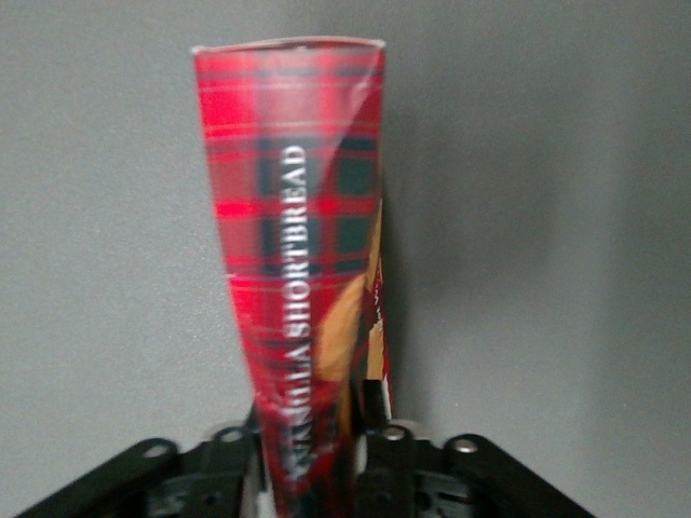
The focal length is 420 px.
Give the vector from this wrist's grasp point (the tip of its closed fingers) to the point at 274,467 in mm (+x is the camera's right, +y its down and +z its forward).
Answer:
(-5, -5, -65)

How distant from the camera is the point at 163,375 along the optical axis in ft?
0.678

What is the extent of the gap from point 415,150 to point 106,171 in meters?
0.140

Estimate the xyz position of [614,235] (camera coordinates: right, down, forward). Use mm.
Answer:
(130, -14, 203)

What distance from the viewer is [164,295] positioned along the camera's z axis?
0.654 feet

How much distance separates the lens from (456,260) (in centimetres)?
20.2

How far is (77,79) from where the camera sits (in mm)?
181

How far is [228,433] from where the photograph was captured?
11.7 cm

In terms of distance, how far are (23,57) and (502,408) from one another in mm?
276

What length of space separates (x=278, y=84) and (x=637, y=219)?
195 millimetres

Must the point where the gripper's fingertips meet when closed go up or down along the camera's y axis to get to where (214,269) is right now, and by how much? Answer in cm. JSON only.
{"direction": "up", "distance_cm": 5.0}

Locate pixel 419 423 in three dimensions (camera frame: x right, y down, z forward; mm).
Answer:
(37, 83, 217)

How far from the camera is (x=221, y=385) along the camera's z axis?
0.686 ft

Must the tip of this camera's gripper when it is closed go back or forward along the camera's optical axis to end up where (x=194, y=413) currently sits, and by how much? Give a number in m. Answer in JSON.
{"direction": "forward", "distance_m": 0.048}

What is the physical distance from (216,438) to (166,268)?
0.106 m

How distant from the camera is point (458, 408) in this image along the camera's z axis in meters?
0.217

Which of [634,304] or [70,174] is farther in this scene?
[634,304]

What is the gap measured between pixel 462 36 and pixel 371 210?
0.134 metres

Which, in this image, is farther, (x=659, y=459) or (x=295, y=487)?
(x=659, y=459)

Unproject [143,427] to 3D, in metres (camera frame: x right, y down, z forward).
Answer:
(-0.105, 0.083, 0.211)

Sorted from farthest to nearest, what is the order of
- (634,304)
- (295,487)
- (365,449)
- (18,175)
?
(634,304), (18,175), (365,449), (295,487)

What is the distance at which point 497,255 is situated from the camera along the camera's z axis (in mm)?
202

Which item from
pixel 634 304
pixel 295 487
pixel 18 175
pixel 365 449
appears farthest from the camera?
pixel 634 304

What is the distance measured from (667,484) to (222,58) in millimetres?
297

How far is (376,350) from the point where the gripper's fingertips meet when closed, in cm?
3.4

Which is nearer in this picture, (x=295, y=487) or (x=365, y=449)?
(x=295, y=487)

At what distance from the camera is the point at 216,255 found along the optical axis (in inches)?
7.77
